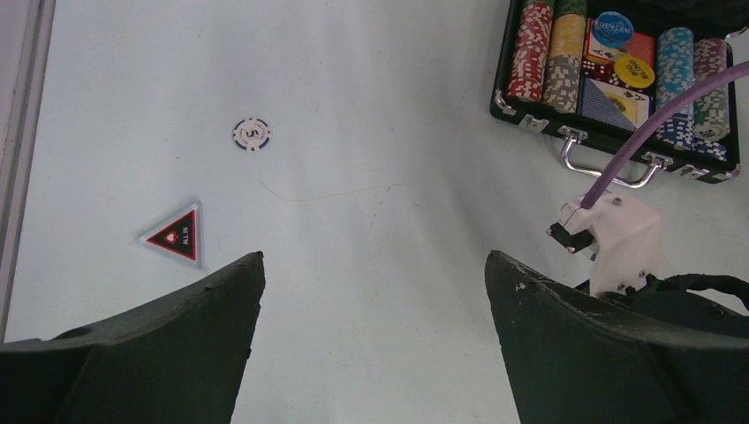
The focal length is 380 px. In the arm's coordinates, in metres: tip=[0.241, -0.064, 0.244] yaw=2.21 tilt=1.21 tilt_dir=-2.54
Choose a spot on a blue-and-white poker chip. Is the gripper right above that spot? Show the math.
Blue-and-white poker chip: at (251, 134)
Spot straight below the gripper: (353, 312)
Gap right in the image ≈ -0.116 m
Gap up in the image ≈ 0.191 m
Image right, in the arm's axes = (cos(yaw), sin(yaw)) = (cos(2.21), sin(2.21)) = (-0.597, 0.803)
Image up, in the arm's axes = (-sin(yaw), cos(yaw)) = (-0.803, -0.597)
Move = gap right × image right + gap up × image up = -0.116 × (-0.597, 0.803) + 0.191 × (-0.803, -0.597) = (-0.084, -0.207) m
Target = tip + move = (0.241, -0.064) + (-0.084, -0.207) = (0.157, -0.271) m
Distance to move = √((-0.084)² + (-0.207)²) = 0.223 m
Lined up (within 0.02 m)? 0.223 ≥ 0.02, so no
